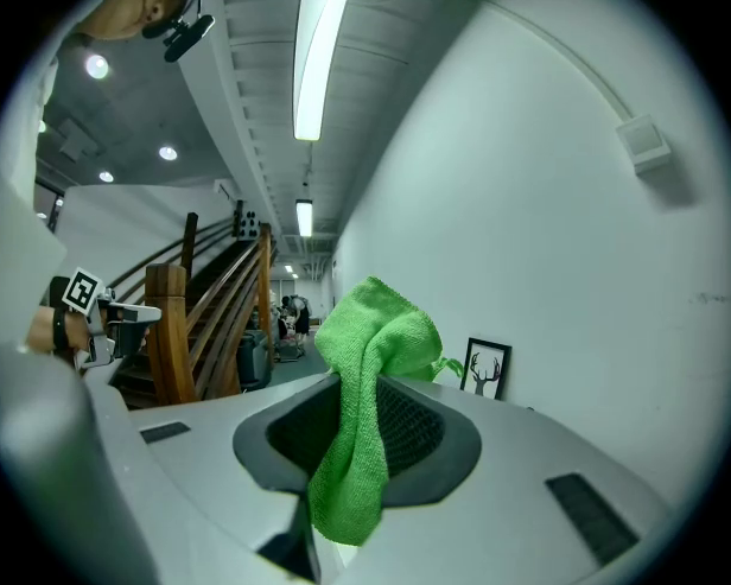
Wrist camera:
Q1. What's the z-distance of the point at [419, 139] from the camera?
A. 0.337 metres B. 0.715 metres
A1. B. 0.715 metres

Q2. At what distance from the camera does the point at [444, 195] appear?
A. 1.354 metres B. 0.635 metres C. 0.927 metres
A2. B. 0.635 metres

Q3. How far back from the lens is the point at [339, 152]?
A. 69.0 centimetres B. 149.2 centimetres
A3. B. 149.2 centimetres

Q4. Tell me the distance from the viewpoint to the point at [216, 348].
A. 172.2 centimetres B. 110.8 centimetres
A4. B. 110.8 centimetres

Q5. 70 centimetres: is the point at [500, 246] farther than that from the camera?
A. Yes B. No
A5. B. No

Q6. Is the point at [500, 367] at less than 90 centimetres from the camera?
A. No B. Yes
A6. B. Yes

